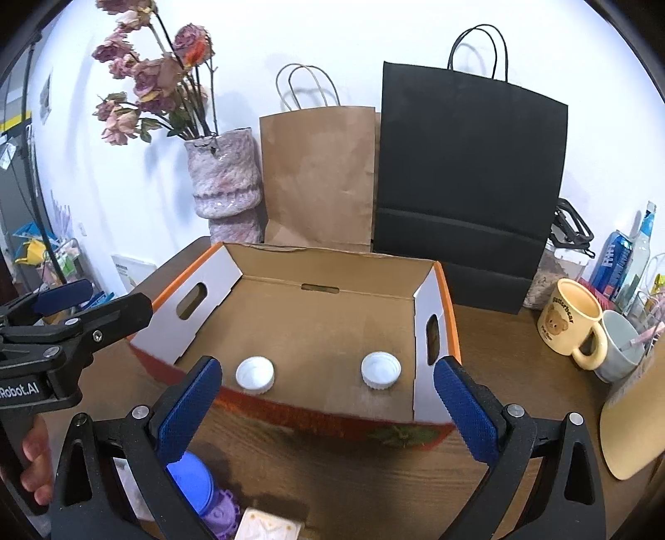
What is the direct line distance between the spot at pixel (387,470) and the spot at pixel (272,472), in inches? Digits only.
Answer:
4.0
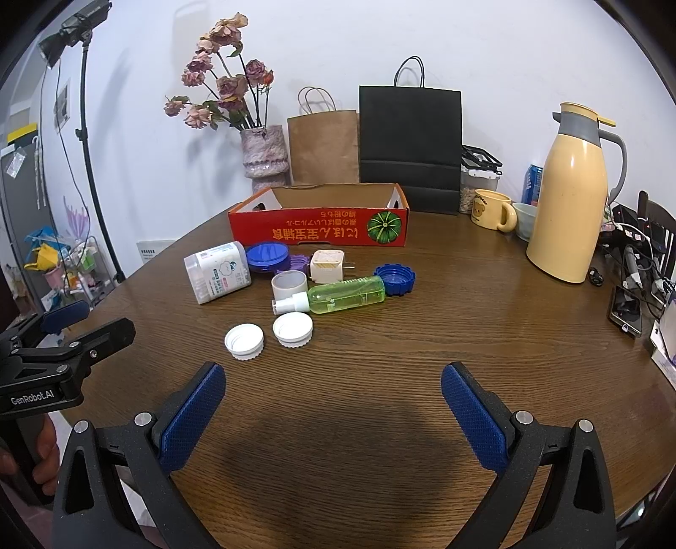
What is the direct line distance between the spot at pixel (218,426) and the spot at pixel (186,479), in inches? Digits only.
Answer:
2.3
